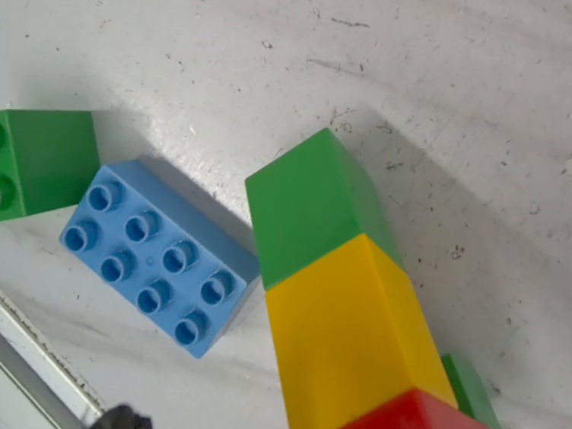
Between pixel [344, 403] and pixel [220, 78], what's closest to the camera?
pixel [344, 403]
Looking at this photo, what's the depth of pixel [248, 221] in centimeters? Don't use digits.
twenty centimetres
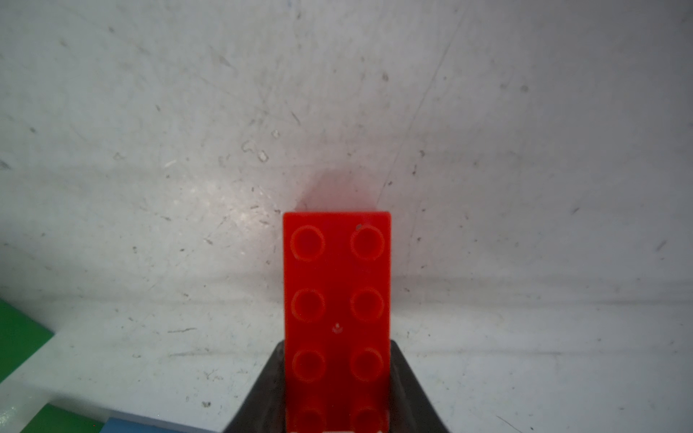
Between pixel [271, 233] and pixel [199, 336], what's closest to the camera?
pixel [271, 233]
Looking at this photo, what's the depth of pixel [555, 369] in centimeters? Don't use digits.
thirteen centimetres
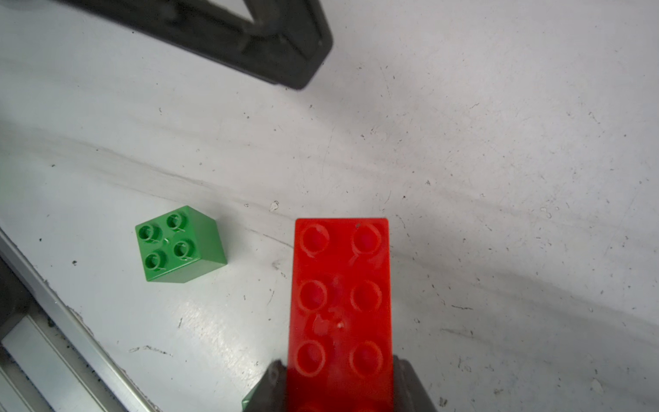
Between pixel [215, 10] and pixel [595, 303], what's closest to the camera?
pixel [215, 10]
Looking at this photo, what's the depth of pixel [199, 180] in centimeters? Don't use digits.
twenty-two centimetres
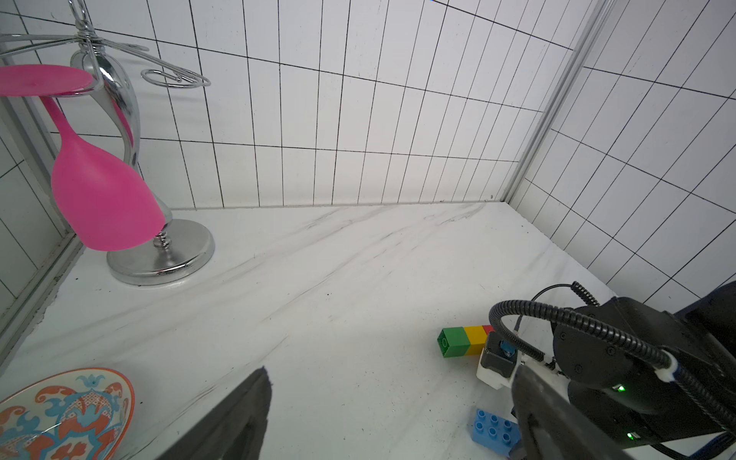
Between pixel [485, 228] and pixel [214, 180], what's closest to the camera?
pixel [214, 180]
Looking at this photo, what's the depth of pixel [404, 304] in centimeters? Don't use digits.
forty-eight centimetres
